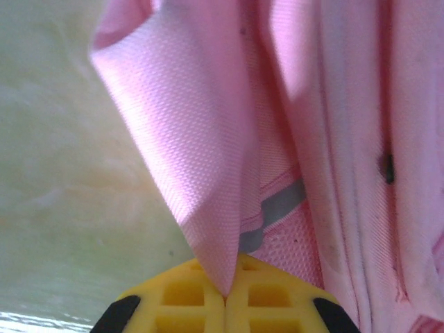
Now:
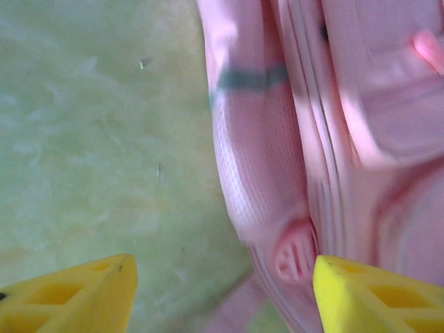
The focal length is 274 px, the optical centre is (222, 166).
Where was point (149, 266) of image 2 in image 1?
[118, 276]
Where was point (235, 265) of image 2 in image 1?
hidden
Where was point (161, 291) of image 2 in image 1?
hidden
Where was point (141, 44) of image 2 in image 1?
out of view
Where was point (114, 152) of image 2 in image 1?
[77, 89]
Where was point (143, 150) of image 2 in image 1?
hidden
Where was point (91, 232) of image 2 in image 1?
[24, 222]
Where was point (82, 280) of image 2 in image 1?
on the gripper
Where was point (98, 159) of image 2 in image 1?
[44, 97]
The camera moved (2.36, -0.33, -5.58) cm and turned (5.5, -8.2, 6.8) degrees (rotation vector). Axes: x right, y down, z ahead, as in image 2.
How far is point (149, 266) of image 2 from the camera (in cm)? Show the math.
Match in image 1: (118, 276)
Lens distortion: small
Corrected for the turn = (118, 276) rotated by (-5.5, 8.2, -6.8) degrees = (172, 312)
Disparity in y = 312 − 266 = 46 px
Pixels from centre = 312 − 166 = 146 px
Depth = (focal length × move down − pixels from centre × move ahead) ÷ disparity = (274 × (-0.33) − 146 × (-5.58)) ÷ 46 = (-90.42 − (-814.68)) ÷ 46 = 724.26 ÷ 46 = 15.7 cm
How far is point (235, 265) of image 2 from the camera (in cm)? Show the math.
Match in image 1: hidden, so can't triangulate
Depth by eye ≈ 18.5 cm
